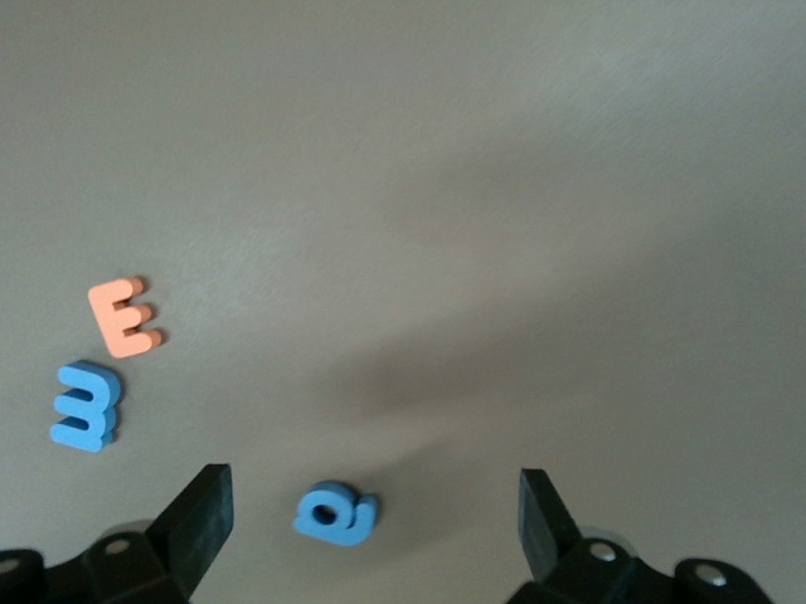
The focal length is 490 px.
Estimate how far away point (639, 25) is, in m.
0.181
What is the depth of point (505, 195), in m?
0.194
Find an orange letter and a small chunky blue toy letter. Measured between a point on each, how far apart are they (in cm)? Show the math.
Orange letter: at (119, 320), depth ≈ 20.2 cm
Small chunky blue toy letter: at (93, 397), depth ≈ 21.0 cm
Gap across the image ≈ 3.7 cm
Depth gap = 21.0 - 20.2 = 0.8 cm
Distance = sqrt(gap across the image^2 + depth gap^2) = sqrt(3.7^2 + 0.8^2) = 3.8 cm
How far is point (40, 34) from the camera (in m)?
0.192
